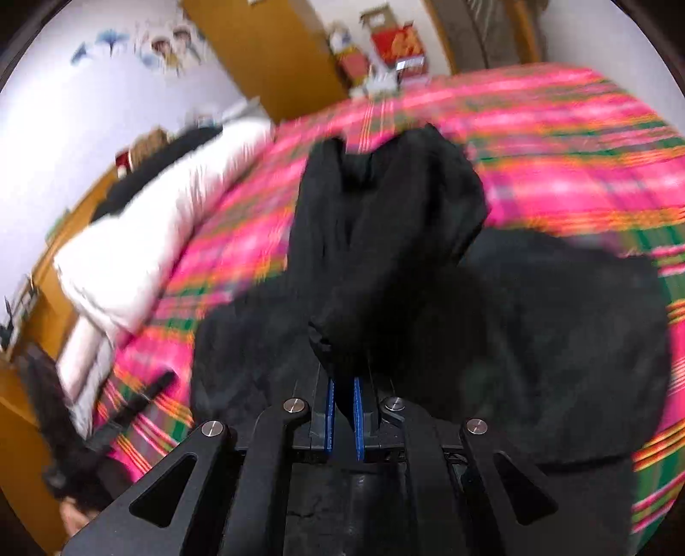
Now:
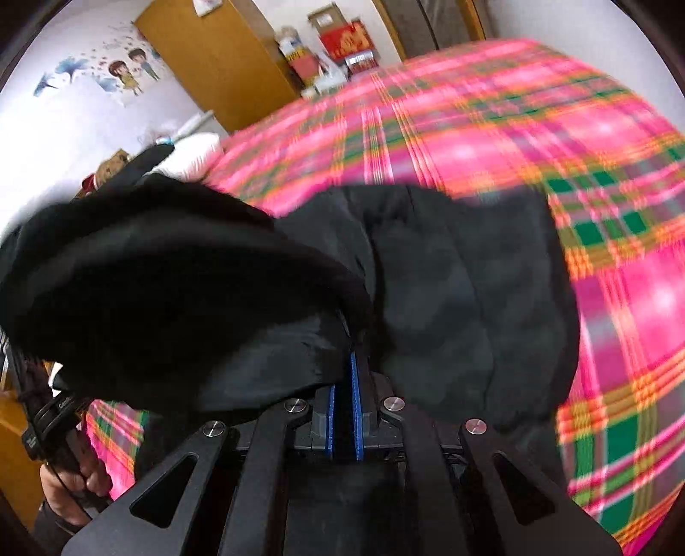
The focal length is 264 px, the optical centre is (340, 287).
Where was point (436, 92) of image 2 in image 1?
[513, 113]
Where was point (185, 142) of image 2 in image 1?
[232, 127]
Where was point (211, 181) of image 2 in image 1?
[262, 170]
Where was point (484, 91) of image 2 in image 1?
[562, 121]
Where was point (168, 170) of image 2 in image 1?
[214, 152]
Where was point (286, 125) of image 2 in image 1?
[347, 122]
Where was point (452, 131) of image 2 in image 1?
[539, 160]
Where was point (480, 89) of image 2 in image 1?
[557, 118]
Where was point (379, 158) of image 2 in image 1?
hidden
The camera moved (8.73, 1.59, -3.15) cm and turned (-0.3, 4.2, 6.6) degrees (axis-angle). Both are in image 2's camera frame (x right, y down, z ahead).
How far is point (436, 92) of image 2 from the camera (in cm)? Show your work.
Same point in image 1: (513, 113)
Lens distortion: too large to triangulate
Estimated depth ≈ 44.3 cm
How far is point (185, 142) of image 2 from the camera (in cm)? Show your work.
Same point in image 1: (232, 127)
Lens distortion: too large to triangulate
Estimated depth ≈ 80.7 cm
